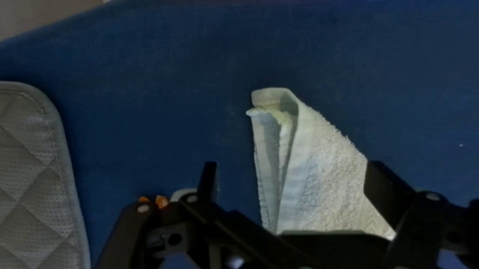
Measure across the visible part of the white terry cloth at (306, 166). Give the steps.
Physical size ~ 9.0 cm
Edge pixels: (256, 174), (366, 158)
Apparent size = sqrt((366 - 256)**2 + (174 - 158)**2) = 111 px
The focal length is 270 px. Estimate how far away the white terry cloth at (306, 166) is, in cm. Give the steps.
Distance = focal length * physical size / apparent size = 270 * 9.0 / 111 = 21.9 cm
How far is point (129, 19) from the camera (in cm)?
21.2
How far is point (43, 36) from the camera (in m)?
0.221
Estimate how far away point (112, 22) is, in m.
0.214
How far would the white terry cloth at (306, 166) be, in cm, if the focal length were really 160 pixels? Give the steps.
Distance = focal length * physical size / apparent size = 160 * 9.0 / 111 = 13.0 cm
